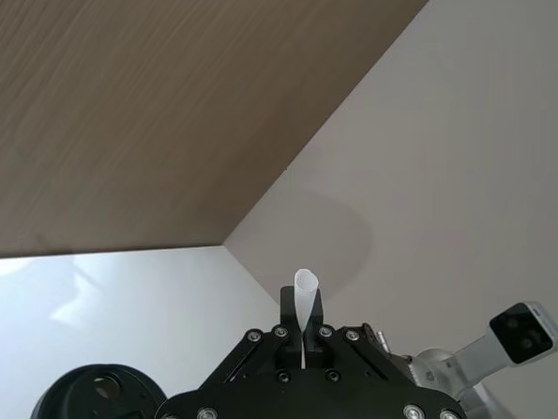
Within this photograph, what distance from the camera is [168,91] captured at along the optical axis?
15.72 inches

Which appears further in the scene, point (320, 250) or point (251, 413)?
point (320, 250)

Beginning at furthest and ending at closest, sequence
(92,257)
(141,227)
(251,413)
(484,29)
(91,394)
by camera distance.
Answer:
(484,29), (141,227), (92,257), (91,394), (251,413)

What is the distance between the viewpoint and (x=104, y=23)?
11.63 inches

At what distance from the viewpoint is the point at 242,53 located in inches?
17.04

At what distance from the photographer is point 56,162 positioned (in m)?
0.364

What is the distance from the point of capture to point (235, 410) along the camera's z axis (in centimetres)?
11.4

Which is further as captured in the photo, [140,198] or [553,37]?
[553,37]

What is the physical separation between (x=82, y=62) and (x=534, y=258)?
26.89 inches

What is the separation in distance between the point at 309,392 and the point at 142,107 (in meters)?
0.352

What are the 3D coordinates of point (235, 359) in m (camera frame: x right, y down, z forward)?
(-0.017, 0.058, 0.141)

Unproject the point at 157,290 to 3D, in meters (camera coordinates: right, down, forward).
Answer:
(-0.180, 0.120, 0.546)

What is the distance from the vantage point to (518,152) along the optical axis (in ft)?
1.980

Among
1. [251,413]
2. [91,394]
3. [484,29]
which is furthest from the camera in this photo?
[484,29]

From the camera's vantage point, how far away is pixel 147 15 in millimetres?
316

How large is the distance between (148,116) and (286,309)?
1.041 ft

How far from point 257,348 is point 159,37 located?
30.5 centimetres

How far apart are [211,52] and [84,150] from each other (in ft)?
0.548

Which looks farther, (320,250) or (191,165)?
(320,250)

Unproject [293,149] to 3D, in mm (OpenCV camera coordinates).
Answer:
(29, -120, 753)

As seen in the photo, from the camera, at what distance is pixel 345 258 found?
73.6 cm

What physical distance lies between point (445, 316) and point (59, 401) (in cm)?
62.6

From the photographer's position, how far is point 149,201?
1.737ft
